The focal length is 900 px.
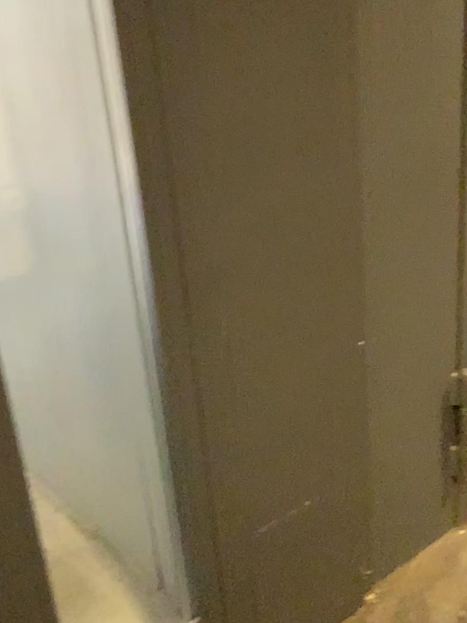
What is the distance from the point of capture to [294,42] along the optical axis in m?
1.45

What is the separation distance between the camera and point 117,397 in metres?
1.87

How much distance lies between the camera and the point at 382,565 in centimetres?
208

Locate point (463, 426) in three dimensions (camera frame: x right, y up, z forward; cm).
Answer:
(56, -28, 216)

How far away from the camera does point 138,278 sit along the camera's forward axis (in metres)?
1.41

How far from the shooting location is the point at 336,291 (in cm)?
171

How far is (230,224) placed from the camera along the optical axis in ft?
4.83

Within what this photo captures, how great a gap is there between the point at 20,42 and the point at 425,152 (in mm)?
807

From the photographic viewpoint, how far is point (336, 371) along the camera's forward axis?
1.78m

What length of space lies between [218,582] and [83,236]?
2.34 feet

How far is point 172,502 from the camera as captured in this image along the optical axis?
159cm

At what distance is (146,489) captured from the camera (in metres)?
1.85

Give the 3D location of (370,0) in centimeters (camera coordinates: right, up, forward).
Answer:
(24, 55, 155)

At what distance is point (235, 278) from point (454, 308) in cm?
69

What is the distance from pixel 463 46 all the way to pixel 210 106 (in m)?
0.65

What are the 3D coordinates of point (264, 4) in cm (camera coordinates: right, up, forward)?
(5, 48, 138)
